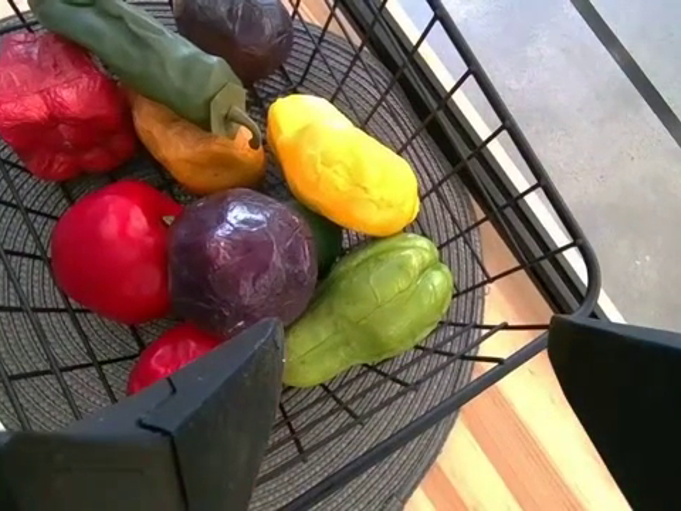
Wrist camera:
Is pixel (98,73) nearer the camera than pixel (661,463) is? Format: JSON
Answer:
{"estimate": false}
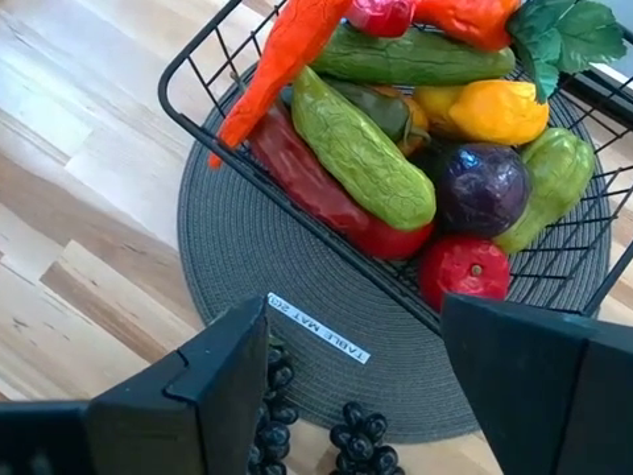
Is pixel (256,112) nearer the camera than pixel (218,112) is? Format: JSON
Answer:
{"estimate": true}
